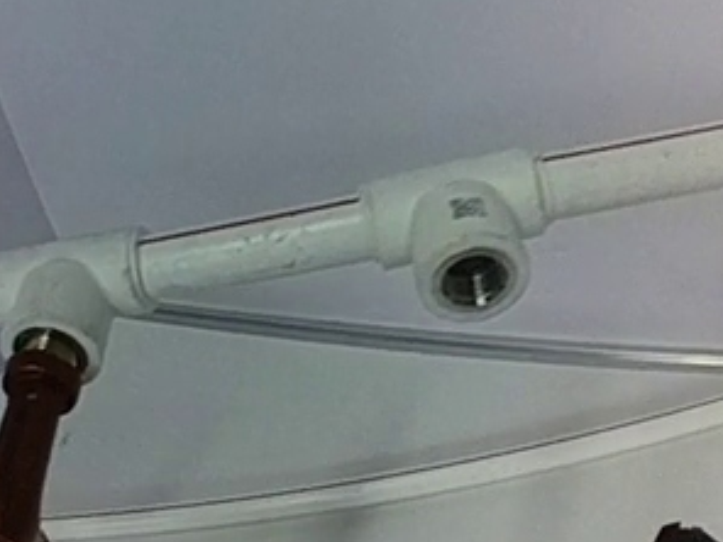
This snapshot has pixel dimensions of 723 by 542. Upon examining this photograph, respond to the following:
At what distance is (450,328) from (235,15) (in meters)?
0.378

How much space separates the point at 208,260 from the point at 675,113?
0.477 metres

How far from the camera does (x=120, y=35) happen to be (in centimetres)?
78.5

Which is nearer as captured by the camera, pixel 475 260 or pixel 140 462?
pixel 475 260

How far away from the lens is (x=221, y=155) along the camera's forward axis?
2.741ft

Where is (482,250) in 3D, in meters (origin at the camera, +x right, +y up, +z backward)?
(0.039, 0.006, -0.269)

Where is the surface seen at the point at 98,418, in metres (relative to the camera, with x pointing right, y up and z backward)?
(-0.269, -0.157, -0.836)

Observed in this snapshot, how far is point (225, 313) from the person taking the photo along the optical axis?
94.2cm

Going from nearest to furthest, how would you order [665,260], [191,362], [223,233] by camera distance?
[223,233] → [665,260] → [191,362]

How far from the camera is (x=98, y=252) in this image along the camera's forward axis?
0.303 metres

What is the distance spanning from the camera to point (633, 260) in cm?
74.3

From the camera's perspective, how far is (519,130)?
0.704 m

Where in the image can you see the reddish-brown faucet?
(8, 489)

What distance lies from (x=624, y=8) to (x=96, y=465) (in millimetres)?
626

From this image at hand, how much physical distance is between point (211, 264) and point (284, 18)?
46.6cm

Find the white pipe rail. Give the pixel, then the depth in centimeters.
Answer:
(262,240), 30.1 centimeters

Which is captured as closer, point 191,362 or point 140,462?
point 140,462

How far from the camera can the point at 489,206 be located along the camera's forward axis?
27.8 cm

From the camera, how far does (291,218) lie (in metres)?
0.302
